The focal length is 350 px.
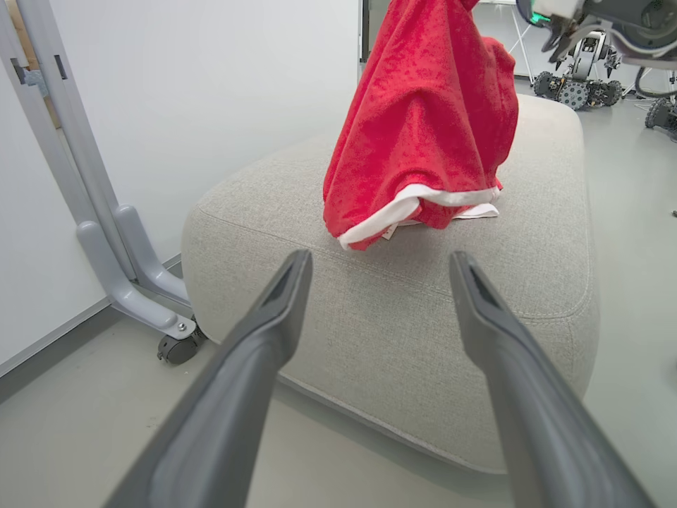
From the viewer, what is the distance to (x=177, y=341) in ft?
2.150

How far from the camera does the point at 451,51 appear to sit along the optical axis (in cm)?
23.5

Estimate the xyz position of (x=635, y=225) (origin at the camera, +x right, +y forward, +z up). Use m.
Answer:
(1.017, 1.072, 0.096)

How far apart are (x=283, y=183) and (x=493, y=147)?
289 mm

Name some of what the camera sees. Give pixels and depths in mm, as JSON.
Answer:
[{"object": "cushion", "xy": [413, 304], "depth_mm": 351}, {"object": "caster", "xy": [177, 349], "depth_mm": 661}]

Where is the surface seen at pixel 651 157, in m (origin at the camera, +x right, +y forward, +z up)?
(1.627, 1.597, 0.500)

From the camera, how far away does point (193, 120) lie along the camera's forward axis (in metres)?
0.761

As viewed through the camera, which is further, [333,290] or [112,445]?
[112,445]

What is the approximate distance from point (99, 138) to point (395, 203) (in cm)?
60.7

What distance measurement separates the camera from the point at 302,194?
0.462 m

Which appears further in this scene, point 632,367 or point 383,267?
point 632,367

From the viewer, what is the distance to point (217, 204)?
1.605 feet

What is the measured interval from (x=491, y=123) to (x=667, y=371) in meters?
0.719

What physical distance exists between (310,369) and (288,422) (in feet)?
0.554

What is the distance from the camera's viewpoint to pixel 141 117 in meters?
0.665

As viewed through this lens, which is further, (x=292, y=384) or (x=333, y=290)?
(x=292, y=384)

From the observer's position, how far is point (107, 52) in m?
0.581

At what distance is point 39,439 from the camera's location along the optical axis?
22.10 inches
